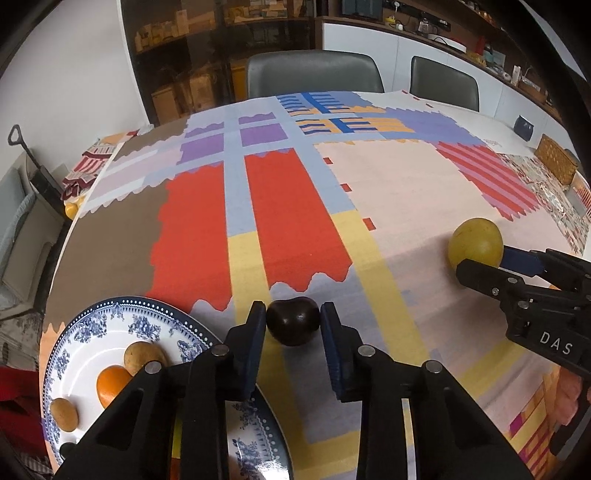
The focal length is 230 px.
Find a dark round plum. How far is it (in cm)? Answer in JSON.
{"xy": [293, 320], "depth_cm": 11.3}
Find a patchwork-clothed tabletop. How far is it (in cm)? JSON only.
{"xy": [388, 192], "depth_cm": 20.4}
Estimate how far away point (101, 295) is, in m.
0.15
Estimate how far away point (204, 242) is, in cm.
17.6
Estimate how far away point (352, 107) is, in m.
0.36
